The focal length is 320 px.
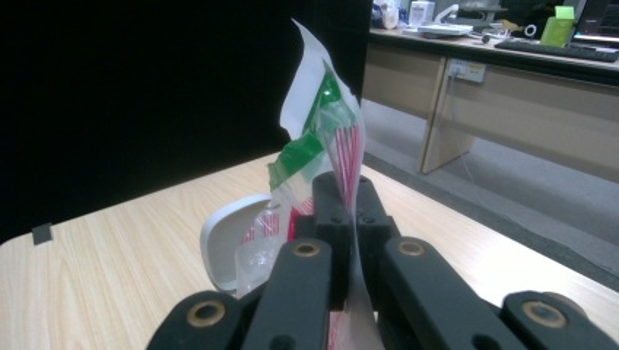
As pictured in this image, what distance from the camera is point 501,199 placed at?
5.780 feet

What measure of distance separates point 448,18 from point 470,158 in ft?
3.222

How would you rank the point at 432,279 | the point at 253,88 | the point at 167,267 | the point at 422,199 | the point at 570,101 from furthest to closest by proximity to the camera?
the point at 570,101, the point at 253,88, the point at 422,199, the point at 167,267, the point at 432,279

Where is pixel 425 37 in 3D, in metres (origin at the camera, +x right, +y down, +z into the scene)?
(0.599, -0.708, 1.605)

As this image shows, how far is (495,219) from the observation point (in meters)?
1.608

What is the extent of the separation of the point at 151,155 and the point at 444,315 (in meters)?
0.850

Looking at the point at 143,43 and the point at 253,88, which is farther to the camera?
the point at 253,88

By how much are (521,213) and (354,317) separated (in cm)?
193.0

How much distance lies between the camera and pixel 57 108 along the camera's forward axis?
2.048 feet

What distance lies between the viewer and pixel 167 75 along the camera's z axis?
2.422 ft

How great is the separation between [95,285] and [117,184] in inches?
17.36

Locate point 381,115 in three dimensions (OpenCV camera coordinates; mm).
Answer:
(648, -528, 2783)

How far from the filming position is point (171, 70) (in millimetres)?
741

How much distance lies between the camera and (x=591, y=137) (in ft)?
4.214

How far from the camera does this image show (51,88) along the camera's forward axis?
1.987ft

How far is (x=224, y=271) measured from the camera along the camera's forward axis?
0.822ft

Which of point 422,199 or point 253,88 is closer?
point 422,199

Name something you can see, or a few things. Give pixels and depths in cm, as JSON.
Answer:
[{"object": "lid", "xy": [219, 247], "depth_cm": 23.7}]
